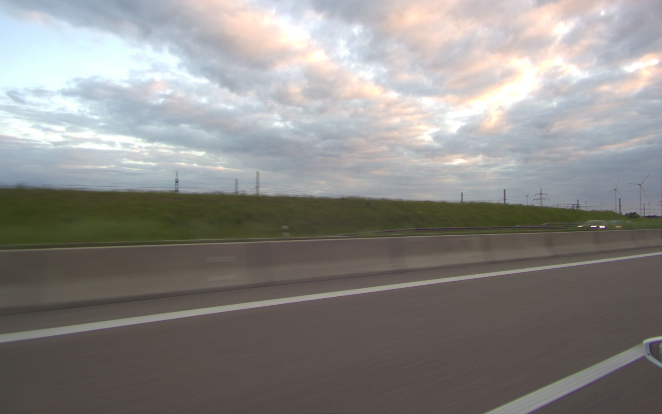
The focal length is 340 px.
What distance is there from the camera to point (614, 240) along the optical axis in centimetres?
1472

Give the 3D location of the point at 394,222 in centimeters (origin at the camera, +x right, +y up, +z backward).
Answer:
(669, -136, -3710)

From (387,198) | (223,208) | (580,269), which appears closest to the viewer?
(580,269)

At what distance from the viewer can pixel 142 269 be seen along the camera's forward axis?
5.62 meters

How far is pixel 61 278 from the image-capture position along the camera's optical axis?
5109 mm

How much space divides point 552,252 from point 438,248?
18.8 feet

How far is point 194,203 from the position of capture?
2925 centimetres

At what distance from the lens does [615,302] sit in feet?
20.1

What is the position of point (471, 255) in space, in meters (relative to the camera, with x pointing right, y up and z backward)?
(4.01, -1.27, -9.84)

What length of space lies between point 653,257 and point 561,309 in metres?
11.8

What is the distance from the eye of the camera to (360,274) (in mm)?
7655

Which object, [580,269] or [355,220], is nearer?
[580,269]

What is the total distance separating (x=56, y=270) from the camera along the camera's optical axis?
506cm

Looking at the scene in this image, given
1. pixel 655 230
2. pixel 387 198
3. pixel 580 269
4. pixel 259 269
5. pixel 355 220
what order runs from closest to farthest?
pixel 259 269 → pixel 580 269 → pixel 655 230 → pixel 355 220 → pixel 387 198

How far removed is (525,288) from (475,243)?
8.67 ft

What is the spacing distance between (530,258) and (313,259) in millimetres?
7948

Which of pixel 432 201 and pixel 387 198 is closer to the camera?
pixel 387 198

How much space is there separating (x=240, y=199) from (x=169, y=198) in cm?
602

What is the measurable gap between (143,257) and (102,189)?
27.1m

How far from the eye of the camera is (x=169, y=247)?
6742 millimetres

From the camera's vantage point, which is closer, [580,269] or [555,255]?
[580,269]

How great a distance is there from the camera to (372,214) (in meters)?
37.1

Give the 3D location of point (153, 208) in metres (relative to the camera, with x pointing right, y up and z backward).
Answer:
(-14.19, 0.06, -26.84)
